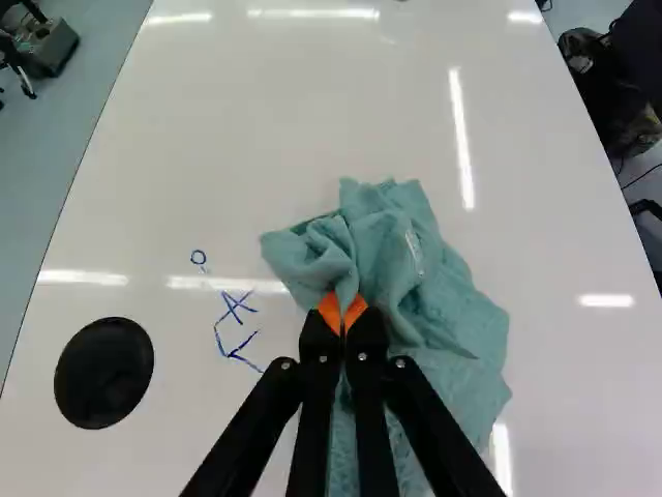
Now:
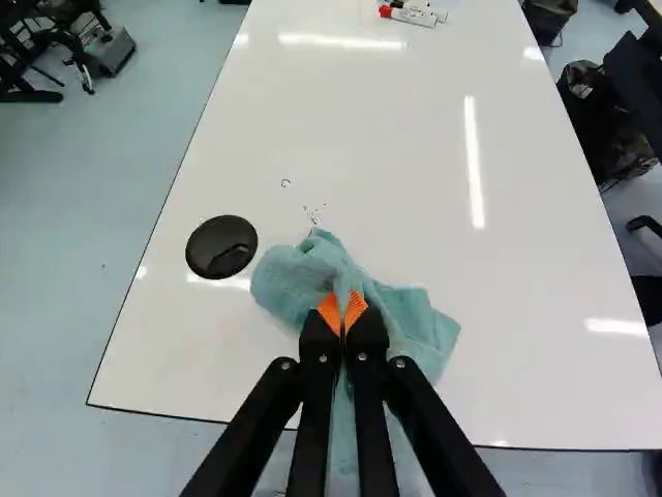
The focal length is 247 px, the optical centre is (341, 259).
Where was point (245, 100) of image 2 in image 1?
[144, 124]
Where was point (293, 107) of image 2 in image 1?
[211, 129]
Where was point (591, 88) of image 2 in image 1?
[592, 62]
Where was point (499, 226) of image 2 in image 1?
[512, 306]
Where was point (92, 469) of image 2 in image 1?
out of view
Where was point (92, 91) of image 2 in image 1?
[34, 95]
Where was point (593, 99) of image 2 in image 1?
[594, 73]
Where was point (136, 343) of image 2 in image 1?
out of view
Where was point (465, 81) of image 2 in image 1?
[454, 73]
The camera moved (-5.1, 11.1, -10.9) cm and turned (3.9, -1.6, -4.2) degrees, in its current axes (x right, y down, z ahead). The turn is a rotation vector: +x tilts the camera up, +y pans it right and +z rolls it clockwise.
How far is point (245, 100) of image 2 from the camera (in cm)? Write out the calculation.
In image 1: (144, 124)
Lens distortion: small
Without the rotation = (144, 124) rotated by (-3.9, 1.6, 4.2) degrees = (171, 135)
Parallax in x = 171 - 245 = -74 px
Pixels from centre = 171 - 341 = -170 px
Depth = (focal length * move right - pixels from centre * move ahead) / parallax = (247 * (-5.1) - (-170) * (-10.9)) / (-74) = (-1259.7 - 1853) / (-74) = -3112.7 / (-74) = 42.1 cm
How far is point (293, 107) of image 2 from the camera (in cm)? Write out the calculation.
In image 1: (211, 129)
Lens distortion: small
Without the rotation = (211, 129) rotated by (-3.9, 1.6, 4.2) degrees = (233, 143)
Parallax in x = 233 - 293 = -60 px
Pixels from centre = 233 - 341 = -108 px
Depth = (focal length * move right - pixels from centre * move ahead) / parallax = (247 * (-5.1) - (-108) * (-10.9)) / (-60) = (-1259.7 - 1177.2) / (-60) = -2436.9 / (-60) = 40.6 cm
